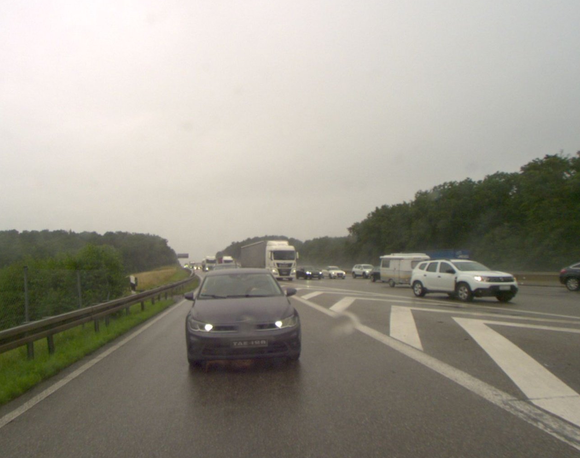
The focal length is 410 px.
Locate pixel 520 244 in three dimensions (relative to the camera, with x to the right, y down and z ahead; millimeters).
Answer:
(42344, 3534, 85301)

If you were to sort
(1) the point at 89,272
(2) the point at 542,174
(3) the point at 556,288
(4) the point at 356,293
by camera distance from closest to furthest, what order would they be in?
(1) the point at 89,272, (4) the point at 356,293, (3) the point at 556,288, (2) the point at 542,174

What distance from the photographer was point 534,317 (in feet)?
39.2

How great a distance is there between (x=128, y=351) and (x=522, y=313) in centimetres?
1106

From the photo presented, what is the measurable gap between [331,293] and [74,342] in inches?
538

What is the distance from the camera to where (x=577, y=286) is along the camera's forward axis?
2432 centimetres

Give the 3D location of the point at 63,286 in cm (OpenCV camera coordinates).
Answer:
(-748, 187, 1239)

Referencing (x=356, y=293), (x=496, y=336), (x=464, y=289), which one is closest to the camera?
(x=496, y=336)

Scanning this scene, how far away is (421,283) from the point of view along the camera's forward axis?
58.7ft

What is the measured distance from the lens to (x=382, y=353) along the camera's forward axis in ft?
23.6

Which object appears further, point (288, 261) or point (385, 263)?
point (288, 261)

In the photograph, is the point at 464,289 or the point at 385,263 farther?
the point at 385,263

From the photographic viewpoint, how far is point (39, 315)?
1237 cm

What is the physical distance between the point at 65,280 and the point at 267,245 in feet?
101

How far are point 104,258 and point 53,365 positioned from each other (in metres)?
7.65

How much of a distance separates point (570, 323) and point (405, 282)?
8.34m

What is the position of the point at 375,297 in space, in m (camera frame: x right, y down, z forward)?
(3.51, 3.07, 18.47)

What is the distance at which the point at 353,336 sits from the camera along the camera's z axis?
346 inches

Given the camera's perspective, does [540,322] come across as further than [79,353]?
Yes

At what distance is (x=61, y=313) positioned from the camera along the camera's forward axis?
41.5ft

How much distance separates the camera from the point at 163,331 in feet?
32.9

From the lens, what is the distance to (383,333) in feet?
29.7

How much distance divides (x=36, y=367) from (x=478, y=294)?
48.1ft
